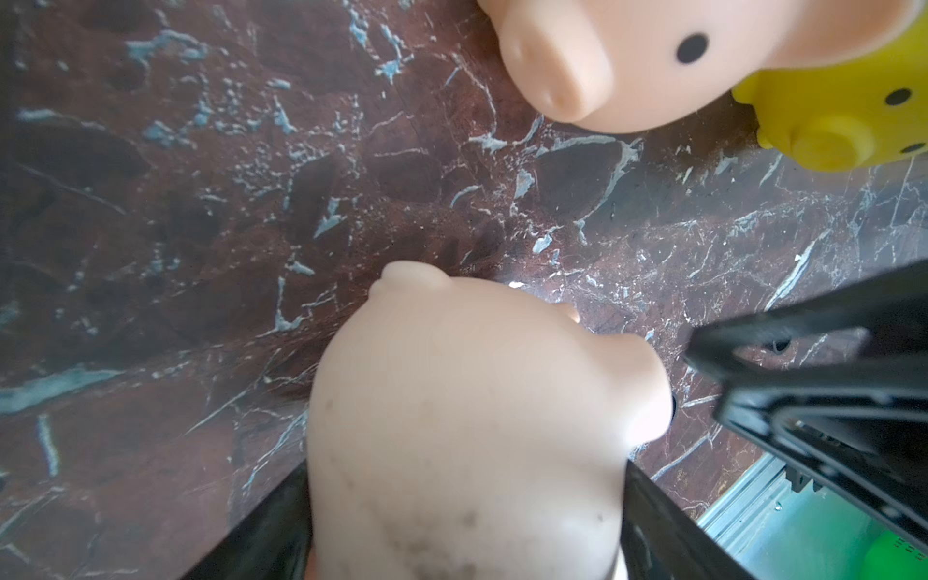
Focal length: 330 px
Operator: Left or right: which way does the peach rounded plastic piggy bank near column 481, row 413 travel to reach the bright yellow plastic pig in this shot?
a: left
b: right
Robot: b
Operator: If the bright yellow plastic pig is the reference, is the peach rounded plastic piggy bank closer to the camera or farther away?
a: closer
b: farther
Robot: a
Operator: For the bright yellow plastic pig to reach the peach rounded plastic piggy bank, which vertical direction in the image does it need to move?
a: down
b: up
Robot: a
